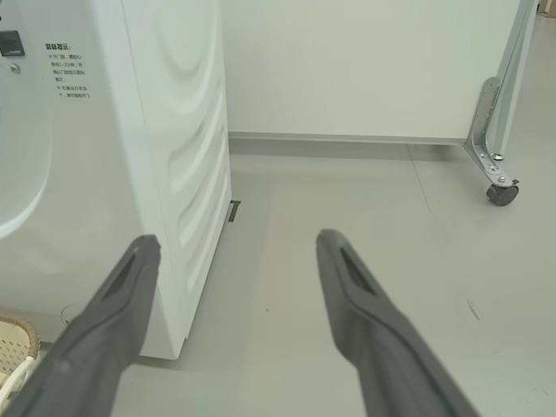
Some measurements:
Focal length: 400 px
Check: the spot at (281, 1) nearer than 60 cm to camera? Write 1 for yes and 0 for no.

0

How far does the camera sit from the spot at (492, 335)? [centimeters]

66.5 cm.

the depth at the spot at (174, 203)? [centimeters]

Around 50.2 cm.

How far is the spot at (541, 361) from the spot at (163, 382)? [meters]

Estimated: 0.555 m.

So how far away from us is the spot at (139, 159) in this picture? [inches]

Looks like 15.4 in.

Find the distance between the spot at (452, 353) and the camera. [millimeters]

Somewhere near 634 mm.

